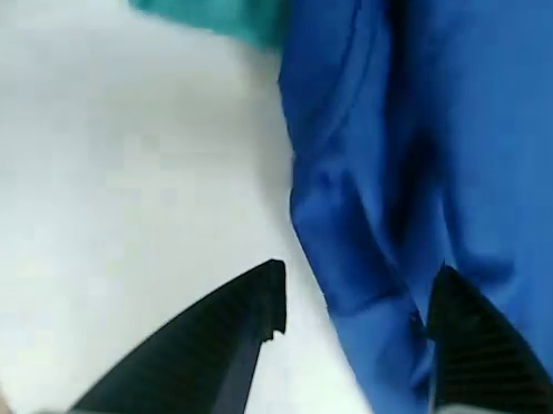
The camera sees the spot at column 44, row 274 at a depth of 18.2 cm.
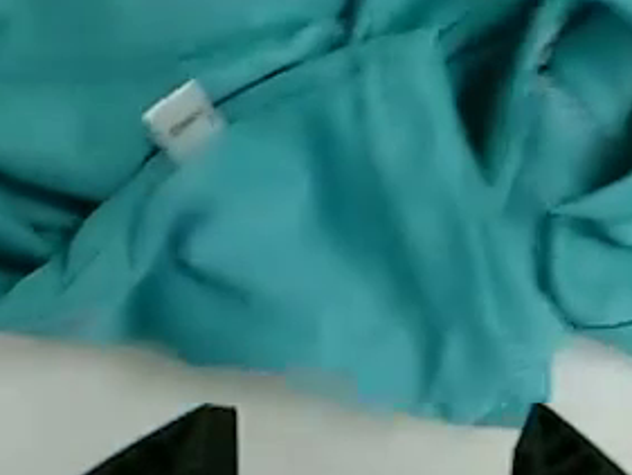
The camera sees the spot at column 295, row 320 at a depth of 22.5 cm.
